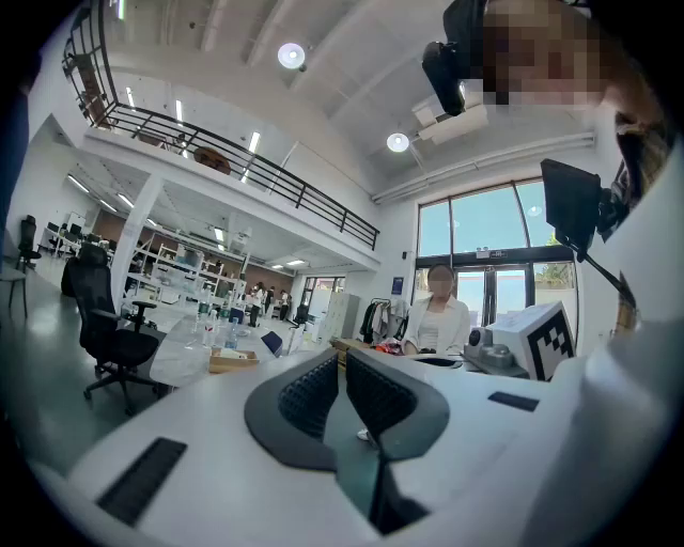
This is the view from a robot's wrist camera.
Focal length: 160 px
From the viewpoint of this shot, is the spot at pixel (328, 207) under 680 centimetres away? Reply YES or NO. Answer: YES
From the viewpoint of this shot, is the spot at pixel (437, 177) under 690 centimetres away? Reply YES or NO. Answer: YES
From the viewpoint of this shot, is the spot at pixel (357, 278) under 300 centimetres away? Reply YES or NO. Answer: NO
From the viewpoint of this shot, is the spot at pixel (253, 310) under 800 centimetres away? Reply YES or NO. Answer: YES
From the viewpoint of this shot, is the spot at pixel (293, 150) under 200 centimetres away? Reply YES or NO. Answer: NO
